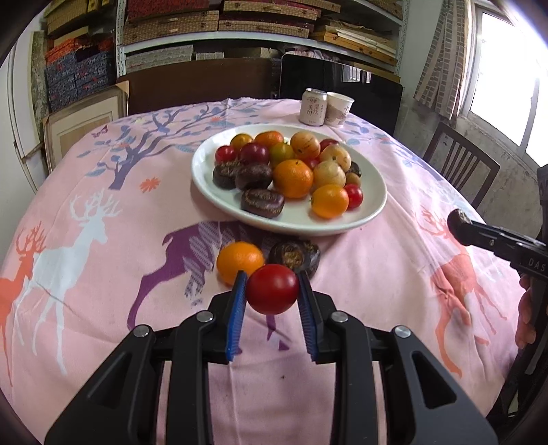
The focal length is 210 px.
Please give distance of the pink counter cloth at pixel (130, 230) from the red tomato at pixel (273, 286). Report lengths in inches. 7.1
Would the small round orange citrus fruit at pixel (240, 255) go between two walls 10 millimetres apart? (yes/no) no
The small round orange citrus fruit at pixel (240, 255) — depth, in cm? 15.6
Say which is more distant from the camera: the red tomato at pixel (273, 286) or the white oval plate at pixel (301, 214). white oval plate
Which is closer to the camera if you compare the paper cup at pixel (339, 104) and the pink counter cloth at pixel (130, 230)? pink counter cloth
